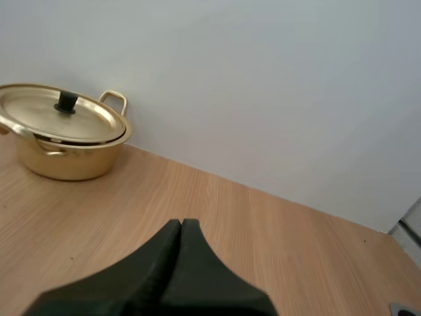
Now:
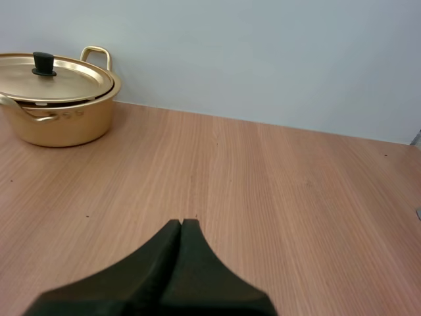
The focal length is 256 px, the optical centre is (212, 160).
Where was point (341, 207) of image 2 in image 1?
[317, 289]
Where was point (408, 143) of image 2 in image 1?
[386, 232]
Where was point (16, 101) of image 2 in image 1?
[33, 134]
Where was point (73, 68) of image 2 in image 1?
[91, 107]
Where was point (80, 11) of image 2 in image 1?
[110, 61]
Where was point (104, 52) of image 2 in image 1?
[122, 98]
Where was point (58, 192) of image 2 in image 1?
[48, 227]
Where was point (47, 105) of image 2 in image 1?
[61, 142]
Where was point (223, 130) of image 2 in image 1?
[217, 189]
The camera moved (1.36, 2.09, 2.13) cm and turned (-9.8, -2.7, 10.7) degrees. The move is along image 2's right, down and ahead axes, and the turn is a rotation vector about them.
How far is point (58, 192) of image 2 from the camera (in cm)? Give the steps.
Same point in image 1: (48, 227)
Lens distortion: small
Corrected for the turn = (48, 227) rotated by (9.8, 2.7, -10.7) degrees = (80, 207)
Parallax in x = 80 − 58 = 22 px
Pixels from centre = 80 − 212 = -132 px
Depth = (focal length × move right − pixels from centre × move ahead) / parallax = (256 × 1.36 − (-132) × 2.13) / 22 = (348.16 − (-281.16)) / 22 = 629.32 / 22 = 28.6 cm
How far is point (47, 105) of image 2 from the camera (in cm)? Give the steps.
Same point in image 1: (61, 142)
Lens distortion: small
Corrected for the turn = (61, 142) rotated by (9.8, 2.7, -10.7) degrees = (70, 126)
Parallax in x = 70 − 47 = 23 px
Pixels from centre = 70 − 212 = -142 px
Depth = (focal length × move right − pixels from centre × move ahead) / parallax = (256 × 1.36 − (-142) × 2.13) / 23 = (348.16 − (-302.46)) / 23 = 650.62 / 23 = 28.3 cm
